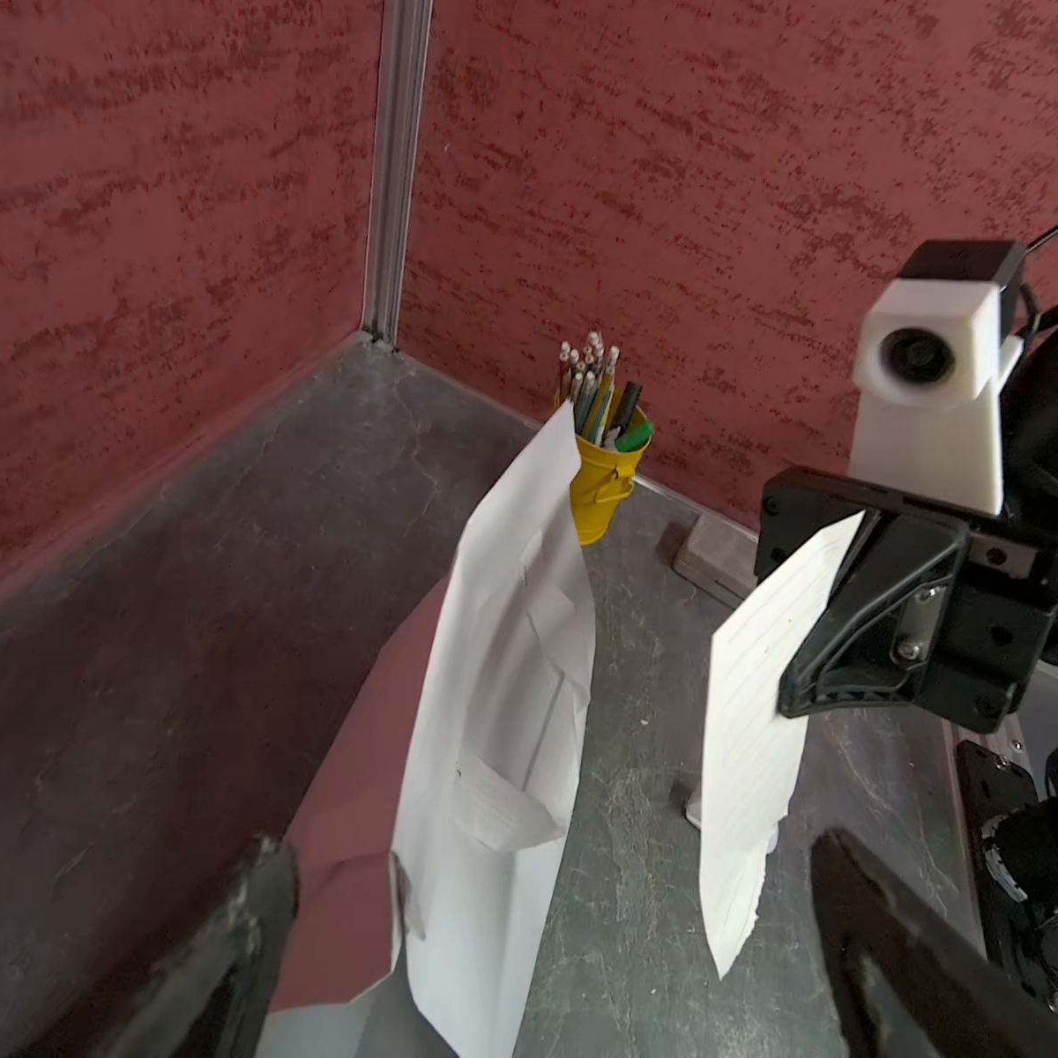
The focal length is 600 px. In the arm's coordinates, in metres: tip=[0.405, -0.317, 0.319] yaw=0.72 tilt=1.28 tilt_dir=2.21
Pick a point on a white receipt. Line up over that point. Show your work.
White receipt: at (750, 733)
Spot straight below the gripper: (443, 1009)
Offset right in the picture ≈ 0.070 m
Offset up in the picture ≈ 0.049 m
Picture right, in the arm's axes = (cos(yaw), sin(yaw)) = (cos(0.72), sin(0.72)) = (0.752, 0.659)
Picture up, in the arm's axes = (-sin(yaw), cos(yaw)) = (-0.659, 0.752)
Move = offset right × picture right + offset up × picture up = 0.070 × (0.752, 0.659) + 0.049 × (-0.659, 0.752) = (0.020, 0.083) m
Target = tip + move = (0.405, -0.317) + (0.020, 0.083) = (0.425, -0.234) m
Distance to move = √(0.020² + 0.083²) = 0.085 m
Lined up before moving (within 0.02 m)? 0.085 ≥ 0.02, so no
